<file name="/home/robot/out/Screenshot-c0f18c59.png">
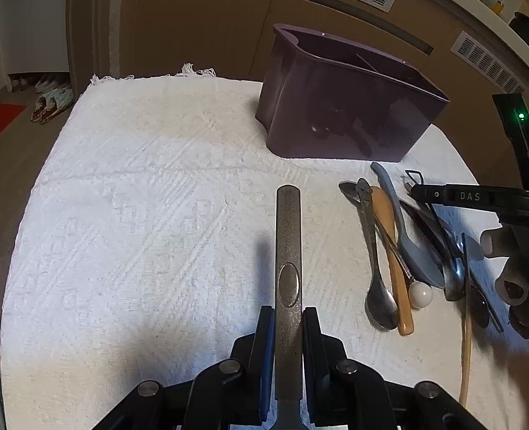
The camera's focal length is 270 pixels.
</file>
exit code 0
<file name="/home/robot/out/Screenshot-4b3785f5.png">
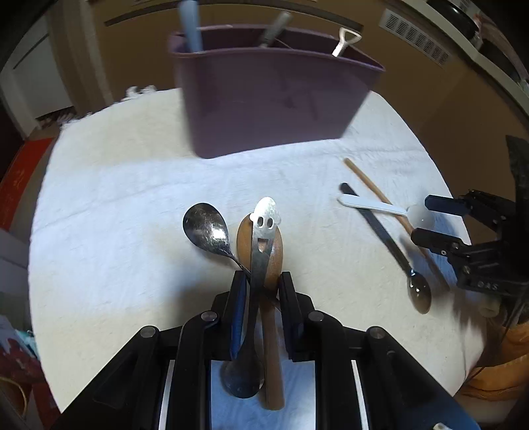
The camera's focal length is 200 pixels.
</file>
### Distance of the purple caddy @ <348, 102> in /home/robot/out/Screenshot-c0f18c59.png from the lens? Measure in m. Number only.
0.21

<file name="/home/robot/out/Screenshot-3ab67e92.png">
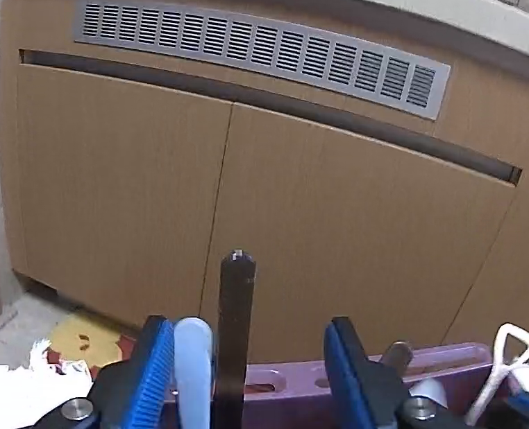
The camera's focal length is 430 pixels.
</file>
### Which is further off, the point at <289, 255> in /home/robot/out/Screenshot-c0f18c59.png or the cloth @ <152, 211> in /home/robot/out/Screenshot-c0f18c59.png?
cloth @ <152, 211> in /home/robot/out/Screenshot-c0f18c59.png

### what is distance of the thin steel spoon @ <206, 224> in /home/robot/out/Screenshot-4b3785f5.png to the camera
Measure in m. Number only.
0.14

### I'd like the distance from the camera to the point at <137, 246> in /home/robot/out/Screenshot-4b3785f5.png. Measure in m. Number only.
0.14

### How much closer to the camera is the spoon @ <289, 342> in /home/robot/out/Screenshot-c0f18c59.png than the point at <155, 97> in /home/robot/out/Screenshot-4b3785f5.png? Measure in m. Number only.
0.11

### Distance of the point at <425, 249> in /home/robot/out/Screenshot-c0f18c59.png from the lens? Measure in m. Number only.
0.22

